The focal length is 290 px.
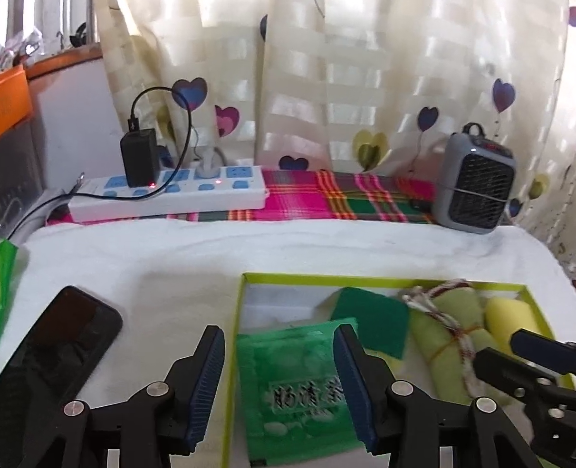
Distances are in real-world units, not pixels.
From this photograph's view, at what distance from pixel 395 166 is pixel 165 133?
360 millimetres

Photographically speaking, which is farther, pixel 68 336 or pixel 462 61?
pixel 462 61

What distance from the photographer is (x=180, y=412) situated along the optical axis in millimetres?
65

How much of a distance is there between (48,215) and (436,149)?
60.4 cm

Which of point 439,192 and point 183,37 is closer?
point 183,37

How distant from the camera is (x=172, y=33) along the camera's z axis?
0.261m

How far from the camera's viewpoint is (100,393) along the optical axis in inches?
5.56

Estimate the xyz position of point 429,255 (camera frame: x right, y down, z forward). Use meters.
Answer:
(0.161, 0.022, 0.306)

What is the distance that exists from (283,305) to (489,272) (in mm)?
258

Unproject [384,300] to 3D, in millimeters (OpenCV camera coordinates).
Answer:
(69, 46, 195)

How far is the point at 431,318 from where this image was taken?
0.182m

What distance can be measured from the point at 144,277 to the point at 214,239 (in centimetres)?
7.9

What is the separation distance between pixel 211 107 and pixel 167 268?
23.0cm

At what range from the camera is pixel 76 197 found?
0.305 m

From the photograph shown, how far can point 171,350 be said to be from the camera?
7.03 inches

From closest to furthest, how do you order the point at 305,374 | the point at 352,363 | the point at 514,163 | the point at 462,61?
the point at 352,363
the point at 305,374
the point at 514,163
the point at 462,61

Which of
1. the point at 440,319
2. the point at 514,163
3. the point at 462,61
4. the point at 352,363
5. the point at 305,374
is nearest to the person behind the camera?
the point at 352,363

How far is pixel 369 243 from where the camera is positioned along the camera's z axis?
1.023 ft

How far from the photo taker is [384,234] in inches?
12.90

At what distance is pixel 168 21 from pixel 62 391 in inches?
14.34

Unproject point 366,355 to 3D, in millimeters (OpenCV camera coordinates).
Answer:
(27, 40, 90)

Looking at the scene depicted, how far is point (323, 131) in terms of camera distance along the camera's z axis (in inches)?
15.87

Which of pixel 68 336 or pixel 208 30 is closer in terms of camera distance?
pixel 68 336
